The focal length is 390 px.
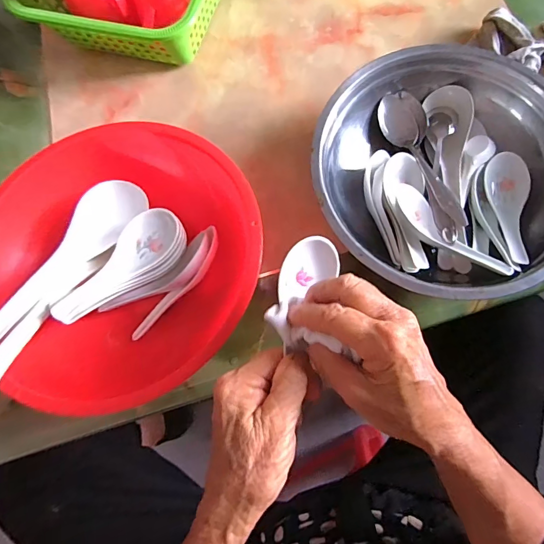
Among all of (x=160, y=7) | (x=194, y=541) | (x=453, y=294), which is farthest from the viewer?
(x=160, y=7)

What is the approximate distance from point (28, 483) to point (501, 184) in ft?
1.90

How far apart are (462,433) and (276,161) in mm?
320

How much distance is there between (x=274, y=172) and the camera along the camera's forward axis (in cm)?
43.6

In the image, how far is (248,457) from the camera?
248 mm

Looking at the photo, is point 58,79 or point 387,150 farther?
point 58,79

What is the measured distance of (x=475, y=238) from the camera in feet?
1.17

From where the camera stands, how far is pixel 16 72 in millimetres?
521

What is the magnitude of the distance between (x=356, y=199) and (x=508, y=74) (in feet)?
0.67

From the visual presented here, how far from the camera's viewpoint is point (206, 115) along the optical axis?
0.46 m

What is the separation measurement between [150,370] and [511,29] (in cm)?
54.1

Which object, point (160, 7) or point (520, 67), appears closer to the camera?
point (520, 67)

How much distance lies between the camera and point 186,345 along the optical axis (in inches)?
15.35

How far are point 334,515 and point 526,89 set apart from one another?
0.46 metres

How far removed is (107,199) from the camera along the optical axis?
1.359 ft

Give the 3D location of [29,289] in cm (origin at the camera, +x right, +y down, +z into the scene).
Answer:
(-20.1, 1.0, 37.1)

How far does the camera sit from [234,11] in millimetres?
498

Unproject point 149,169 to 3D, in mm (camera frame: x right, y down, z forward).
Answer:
(-118, -105, 405)

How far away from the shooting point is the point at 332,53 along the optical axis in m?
0.46

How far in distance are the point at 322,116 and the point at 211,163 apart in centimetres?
11.8

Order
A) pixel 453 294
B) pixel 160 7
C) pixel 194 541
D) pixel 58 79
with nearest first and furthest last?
pixel 194 541
pixel 453 294
pixel 160 7
pixel 58 79

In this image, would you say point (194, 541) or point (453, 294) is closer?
point (194, 541)

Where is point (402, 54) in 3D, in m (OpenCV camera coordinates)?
(0.137, -0.228, 0.373)
